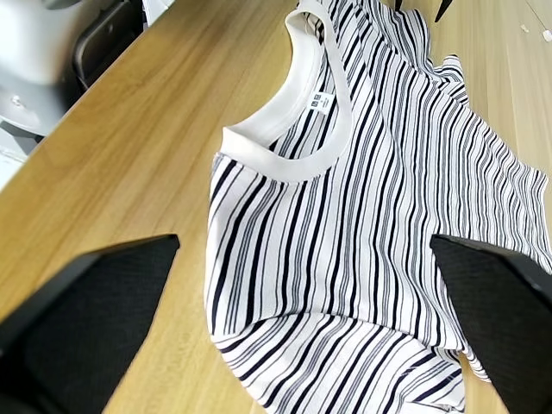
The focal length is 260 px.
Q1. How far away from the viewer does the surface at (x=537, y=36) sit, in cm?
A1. 57.2 centimetres

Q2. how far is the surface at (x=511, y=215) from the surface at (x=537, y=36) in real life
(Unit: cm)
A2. 54.9 centimetres

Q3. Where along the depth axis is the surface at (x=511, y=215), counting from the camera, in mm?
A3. 347 millimetres

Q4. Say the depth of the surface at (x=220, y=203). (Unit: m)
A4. 0.174 metres

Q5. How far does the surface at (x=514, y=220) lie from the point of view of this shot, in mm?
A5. 348 millimetres

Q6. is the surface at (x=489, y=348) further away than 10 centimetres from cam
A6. Nope

